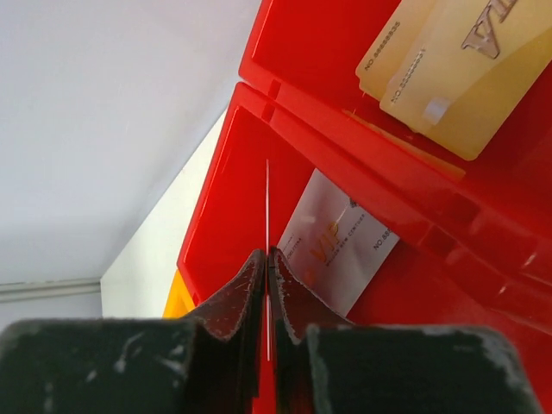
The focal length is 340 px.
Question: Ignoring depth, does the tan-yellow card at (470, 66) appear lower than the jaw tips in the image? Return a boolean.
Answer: False.

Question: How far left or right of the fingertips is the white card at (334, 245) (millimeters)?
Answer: Right 36 millimetres.

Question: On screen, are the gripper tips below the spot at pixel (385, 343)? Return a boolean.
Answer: False.

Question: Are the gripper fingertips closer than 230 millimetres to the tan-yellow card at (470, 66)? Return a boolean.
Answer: True

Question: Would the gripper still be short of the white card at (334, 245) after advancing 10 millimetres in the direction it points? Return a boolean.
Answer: True

